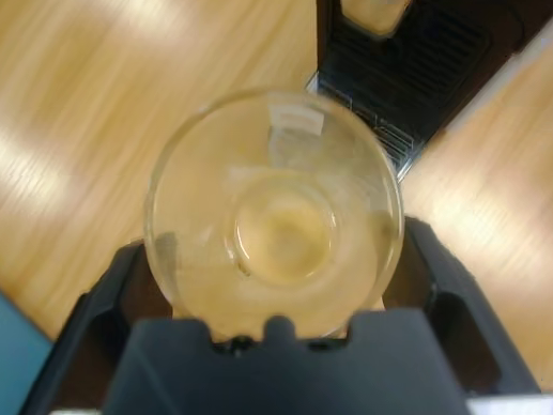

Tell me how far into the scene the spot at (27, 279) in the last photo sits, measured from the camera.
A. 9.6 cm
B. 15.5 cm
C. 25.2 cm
C. 25.2 cm
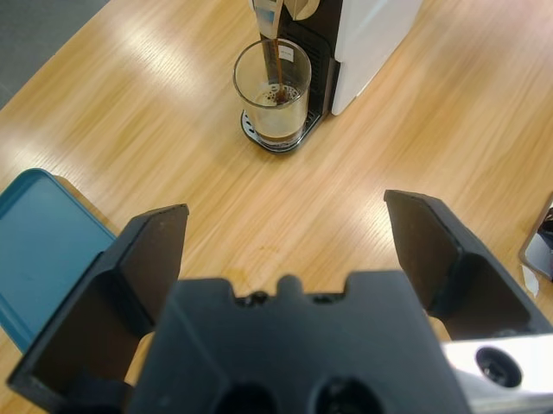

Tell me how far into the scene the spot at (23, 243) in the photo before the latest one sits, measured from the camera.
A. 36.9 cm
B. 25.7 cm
B. 25.7 cm
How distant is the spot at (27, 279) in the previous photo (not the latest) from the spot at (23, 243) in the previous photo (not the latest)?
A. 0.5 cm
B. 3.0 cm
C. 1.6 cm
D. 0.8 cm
B. 3.0 cm
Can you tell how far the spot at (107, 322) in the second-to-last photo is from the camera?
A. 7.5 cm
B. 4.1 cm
A. 7.5 cm
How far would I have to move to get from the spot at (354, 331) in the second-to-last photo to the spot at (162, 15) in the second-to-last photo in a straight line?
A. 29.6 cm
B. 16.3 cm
A. 29.6 cm
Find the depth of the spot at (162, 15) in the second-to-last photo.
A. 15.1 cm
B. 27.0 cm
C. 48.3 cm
B. 27.0 cm
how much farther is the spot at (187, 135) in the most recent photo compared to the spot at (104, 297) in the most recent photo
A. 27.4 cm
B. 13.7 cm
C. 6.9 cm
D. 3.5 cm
A. 27.4 cm
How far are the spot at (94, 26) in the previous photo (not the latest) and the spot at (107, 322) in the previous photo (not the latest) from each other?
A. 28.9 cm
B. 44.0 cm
A. 28.9 cm
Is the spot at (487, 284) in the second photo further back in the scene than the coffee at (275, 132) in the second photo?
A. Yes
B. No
B. No
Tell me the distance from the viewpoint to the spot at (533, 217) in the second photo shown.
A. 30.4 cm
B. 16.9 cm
A. 30.4 cm
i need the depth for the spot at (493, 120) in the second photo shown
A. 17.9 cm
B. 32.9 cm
B. 32.9 cm
